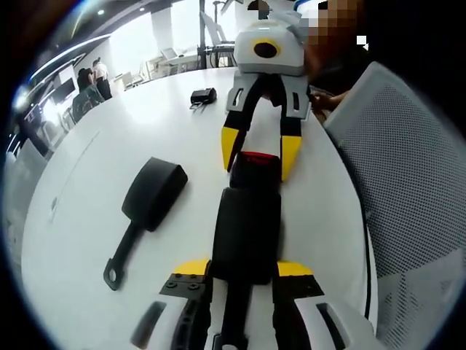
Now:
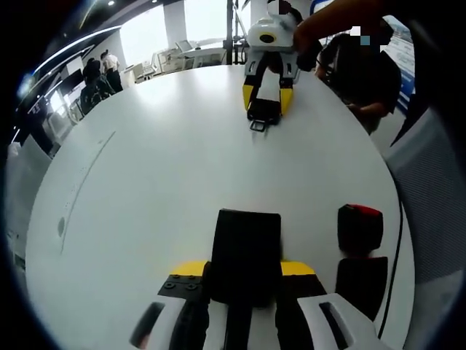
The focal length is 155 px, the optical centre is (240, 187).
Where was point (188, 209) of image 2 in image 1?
[131, 168]
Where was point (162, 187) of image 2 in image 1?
[121, 158]
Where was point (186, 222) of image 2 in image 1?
[128, 175]
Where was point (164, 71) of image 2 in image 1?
[152, 79]
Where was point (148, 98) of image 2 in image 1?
[127, 103]
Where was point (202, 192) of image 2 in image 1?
[142, 157]
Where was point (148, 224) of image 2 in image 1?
[108, 181]
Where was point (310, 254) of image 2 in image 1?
[202, 192]
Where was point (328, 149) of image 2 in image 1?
hidden
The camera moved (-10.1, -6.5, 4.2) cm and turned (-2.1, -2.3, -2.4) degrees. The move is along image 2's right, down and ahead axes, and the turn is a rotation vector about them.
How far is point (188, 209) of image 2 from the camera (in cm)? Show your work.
In image 1: (131, 168)
Lens distortion: too large to triangulate
Depth ≈ 15.2 cm
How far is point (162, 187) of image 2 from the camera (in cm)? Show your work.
In image 1: (121, 158)
Lens distortion: too large to triangulate
Depth ≈ 16.7 cm
